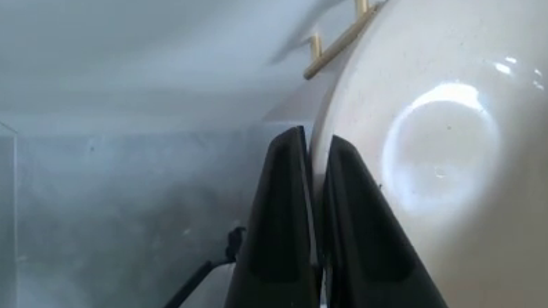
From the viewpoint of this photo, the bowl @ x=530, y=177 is 7 inches away.
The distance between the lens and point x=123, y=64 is 17 inches.
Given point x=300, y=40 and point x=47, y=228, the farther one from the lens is point x=47, y=228.
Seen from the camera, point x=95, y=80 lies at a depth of 19 inches.
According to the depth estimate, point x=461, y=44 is 6 inches from the camera.
